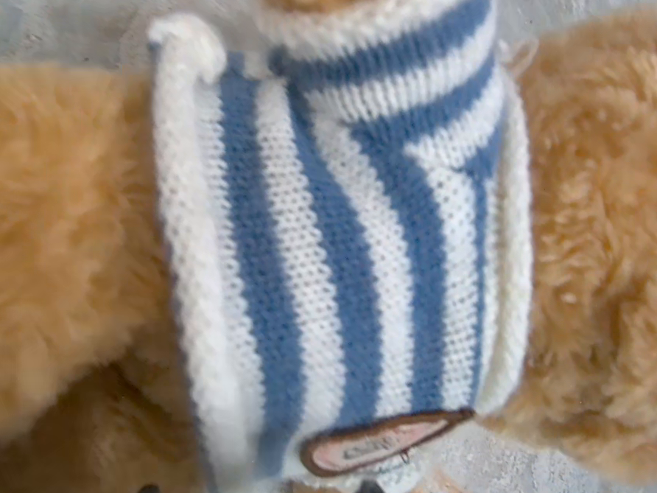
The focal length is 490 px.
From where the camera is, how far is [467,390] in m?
0.111

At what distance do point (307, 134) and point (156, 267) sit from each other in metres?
0.037

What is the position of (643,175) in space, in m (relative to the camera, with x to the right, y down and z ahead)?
(0.066, -0.015, 0.116)

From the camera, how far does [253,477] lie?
10.1 centimetres

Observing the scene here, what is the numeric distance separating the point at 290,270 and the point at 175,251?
0.021 metres

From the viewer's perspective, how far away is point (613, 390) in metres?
0.123

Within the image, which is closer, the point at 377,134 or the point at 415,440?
the point at 377,134

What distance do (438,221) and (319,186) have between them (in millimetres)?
24

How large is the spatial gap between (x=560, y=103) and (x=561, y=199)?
2.1 cm

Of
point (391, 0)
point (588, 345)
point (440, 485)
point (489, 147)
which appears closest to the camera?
point (391, 0)

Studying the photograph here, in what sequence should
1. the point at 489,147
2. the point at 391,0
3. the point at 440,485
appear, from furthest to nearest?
the point at 440,485, the point at 489,147, the point at 391,0

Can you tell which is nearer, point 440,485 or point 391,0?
point 391,0

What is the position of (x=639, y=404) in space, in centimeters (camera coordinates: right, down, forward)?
(6.7, 3.2, 12.1)

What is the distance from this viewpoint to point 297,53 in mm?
87

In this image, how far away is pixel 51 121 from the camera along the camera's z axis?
0.267ft

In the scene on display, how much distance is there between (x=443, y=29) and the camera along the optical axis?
82mm

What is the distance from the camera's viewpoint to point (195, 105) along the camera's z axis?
88 mm

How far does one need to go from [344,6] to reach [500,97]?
1.55 inches

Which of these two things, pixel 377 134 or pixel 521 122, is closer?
pixel 377 134

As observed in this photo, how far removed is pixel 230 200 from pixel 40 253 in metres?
0.034

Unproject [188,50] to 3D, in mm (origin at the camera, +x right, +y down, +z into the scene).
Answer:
(-27, -34, 87)

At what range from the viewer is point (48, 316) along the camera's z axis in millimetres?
81

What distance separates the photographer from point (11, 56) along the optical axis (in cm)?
15.8
